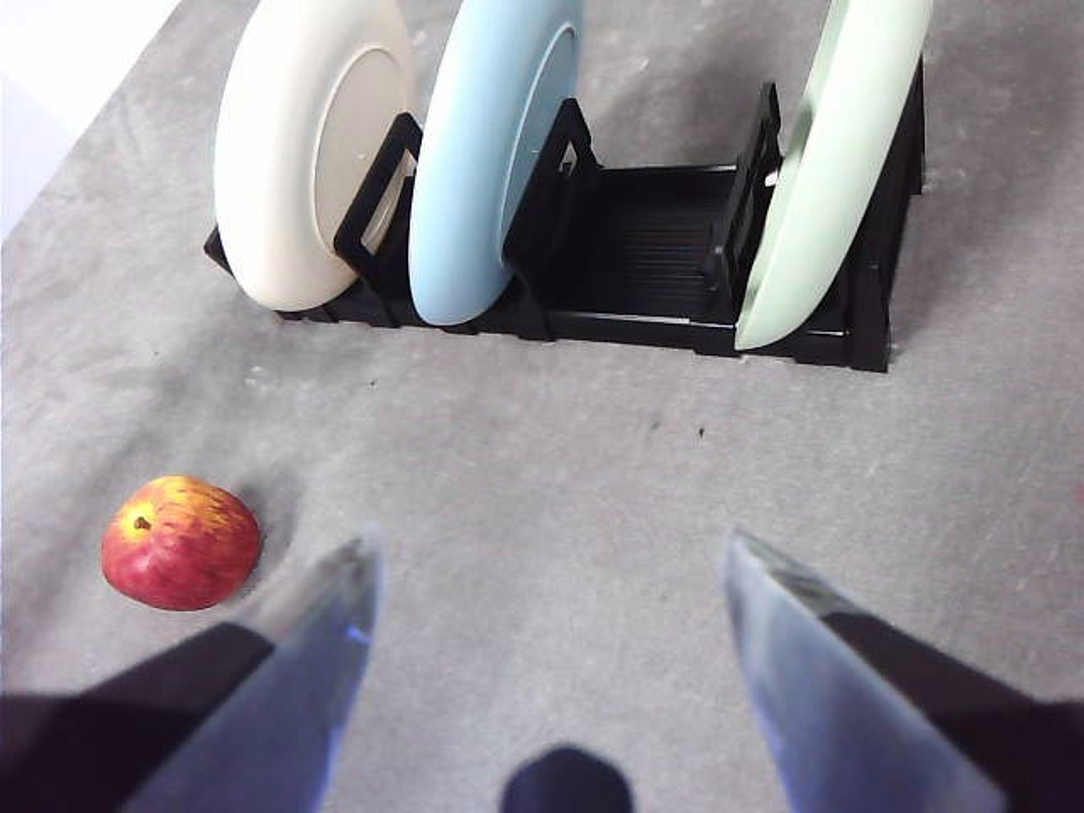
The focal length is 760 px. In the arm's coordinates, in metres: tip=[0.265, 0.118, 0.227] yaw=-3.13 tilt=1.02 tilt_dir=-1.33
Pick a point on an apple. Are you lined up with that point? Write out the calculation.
Apple: at (180, 541)
Going straight down, the gripper lands at: (743, 769)
Offset right in the image ≈ -0.263 m
Offset up in the image ≈ 0.112 m
Image right, in the arm's axes = (cos(yaw), sin(yaw)) = (cos(-3.13), sin(-3.13)) = (-1.000, -0.012)
Image up, in the arm's axes = (-sin(yaw), cos(yaw)) = (0.012, -1.000)
Move = offset right · image right + offset up · image up = -0.263 · (-1.000, -0.012) + 0.112 · (0.012, -1.000) = (0.264, -0.109) m
New position = tip + move = (0.265, 0.118) + (0.264, -0.109) = (0.529, 0.009) m
Length of the move = √(0.264² + (-0.109)²) = 0.286 m
Lined up (within 0.02 m)? 0.286 ≥ 0.02, so no
